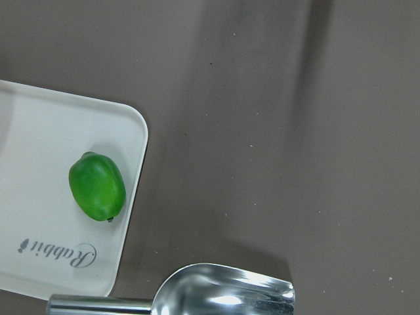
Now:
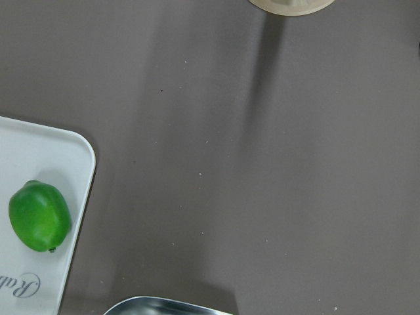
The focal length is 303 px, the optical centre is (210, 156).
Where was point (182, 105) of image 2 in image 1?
[232, 77]
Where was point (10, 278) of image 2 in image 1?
[66, 249]
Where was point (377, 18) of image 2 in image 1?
out of view
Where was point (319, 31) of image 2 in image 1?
[370, 0]
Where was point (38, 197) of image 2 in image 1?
[98, 166]
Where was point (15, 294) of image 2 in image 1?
[72, 265]
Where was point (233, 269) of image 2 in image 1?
[286, 239]
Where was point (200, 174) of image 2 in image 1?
[251, 145]
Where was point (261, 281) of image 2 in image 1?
[315, 251]
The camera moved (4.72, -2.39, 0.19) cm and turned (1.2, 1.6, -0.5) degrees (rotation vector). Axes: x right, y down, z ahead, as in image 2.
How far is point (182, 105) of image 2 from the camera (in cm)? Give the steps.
In image 1: (232, 77)
Lens distortion: small
With the camera's turn undone = (232, 77) rotated by (-1.2, -1.6, 0.5) degrees = (224, 84)
Parallax in x = 224 - 182 = 42 px
Pixels from centre = 224 - 210 = 14 px
Depth = (focal length × move right - pixels from centre × move ahead) / parallax = (303 × 4.72 - 14 × 0.19) / 42 = (1430.16 - 2.66) / 42 = 1427.5 / 42 = 34.0 cm
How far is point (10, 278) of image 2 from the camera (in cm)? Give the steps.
In image 1: (66, 249)
Lens distortion: small
With the camera's turn undone = (66, 249) rotated by (-1.2, -1.6, 0.5) degrees = (54, 256)
Parallax in x = 54 - 10 = 44 px
Pixels from centre = 54 - 210 = -156 px
Depth = (focal length × move right - pixels from centre × move ahead) / parallax = (303 × 4.72 - (-156) × 0.19) / 44 = (1430.16 - (-29.64)) / 44 = 1459.8 / 44 = 33.2 cm
